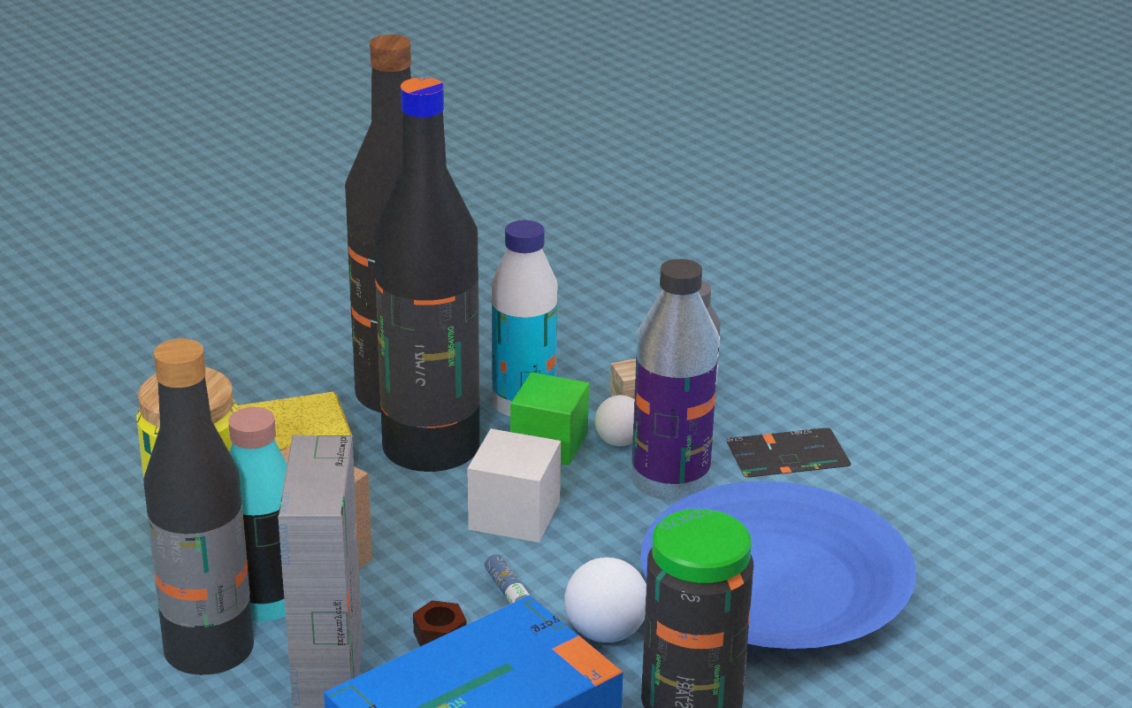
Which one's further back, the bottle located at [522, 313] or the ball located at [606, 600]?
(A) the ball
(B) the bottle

(B) the bottle

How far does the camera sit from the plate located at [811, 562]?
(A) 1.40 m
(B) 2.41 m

(A) 1.40 m

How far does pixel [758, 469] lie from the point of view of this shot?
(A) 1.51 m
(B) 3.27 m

(A) 1.51 m

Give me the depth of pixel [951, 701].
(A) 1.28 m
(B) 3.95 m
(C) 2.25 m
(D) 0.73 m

(A) 1.28 m

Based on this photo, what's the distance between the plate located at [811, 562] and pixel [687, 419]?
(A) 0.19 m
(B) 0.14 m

(B) 0.14 m

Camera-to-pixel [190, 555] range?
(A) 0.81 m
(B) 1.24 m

(B) 1.24 m

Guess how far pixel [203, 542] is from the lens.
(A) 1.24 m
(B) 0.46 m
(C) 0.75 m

(A) 1.24 m

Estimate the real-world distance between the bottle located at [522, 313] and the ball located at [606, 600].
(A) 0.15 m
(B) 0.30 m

(B) 0.30 m

